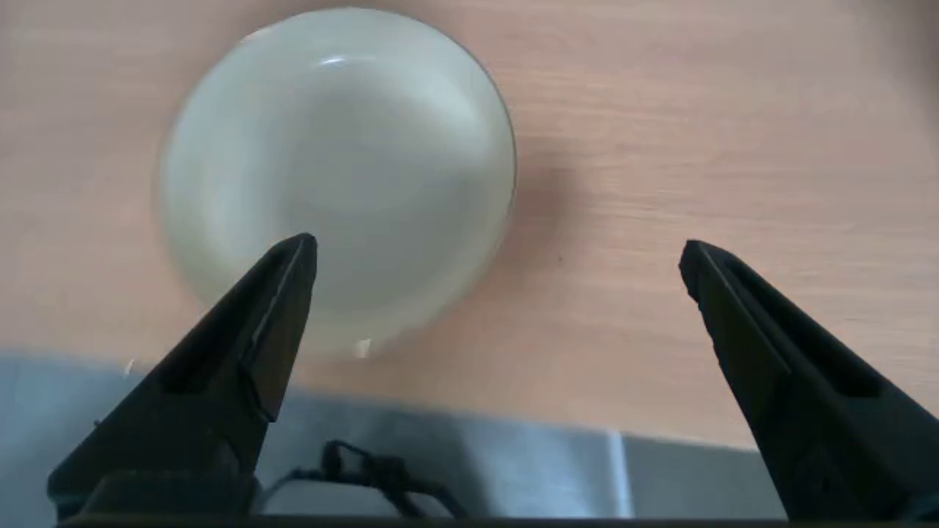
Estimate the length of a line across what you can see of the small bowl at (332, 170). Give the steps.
Actual size ≈ 15.1 cm
Edges: (183, 105), (498, 243)
Size in the image = √((498 - 183)² + (243 - 105)²) = 344 px
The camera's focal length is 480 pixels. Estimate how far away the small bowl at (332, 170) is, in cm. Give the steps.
Depth = focal length × actual size / size in the image = 480 × 15.1 / 344 = 21.1 cm
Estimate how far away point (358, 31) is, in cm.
22.0
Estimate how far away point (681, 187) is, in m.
0.217
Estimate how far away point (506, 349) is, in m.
0.211
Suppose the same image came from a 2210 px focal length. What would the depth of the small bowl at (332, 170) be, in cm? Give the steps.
Depth = focal length × actual size / size in the image = 2210 × 15.1 / 344 = 97.0 cm
